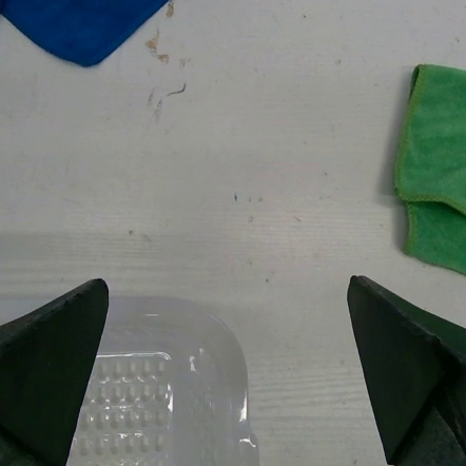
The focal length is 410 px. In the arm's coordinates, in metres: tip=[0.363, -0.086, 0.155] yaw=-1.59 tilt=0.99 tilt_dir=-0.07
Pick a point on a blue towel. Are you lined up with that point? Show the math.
Blue towel: pixel (77, 7)
Where the gripper would land if lowered vertically: (221, 281)
Offset right in the image ≈ -0.109 m
Offset up in the image ≈ 0.200 m
Image right, in the arm's axes = (cos(yaw), sin(yaw)) = (cos(-1.59), sin(-1.59)) = (-0.019, -1.000)
Image up, in the arm's axes = (-sin(yaw), cos(yaw)) = (1.000, -0.019)
Move = offset right × image right + offset up × image up = -0.109 × (-0.019, -1.000) + 0.200 × (1.000, -0.019) = (0.202, 0.105) m
Goal = tip + move = (0.363, -0.086) + (0.202, 0.105) = (0.565, 0.019) m
Distance to move = √(0.202² + 0.105²) = 0.228 m
Lined up (within 0.02 m)? 0.228 ≥ 0.02, so no
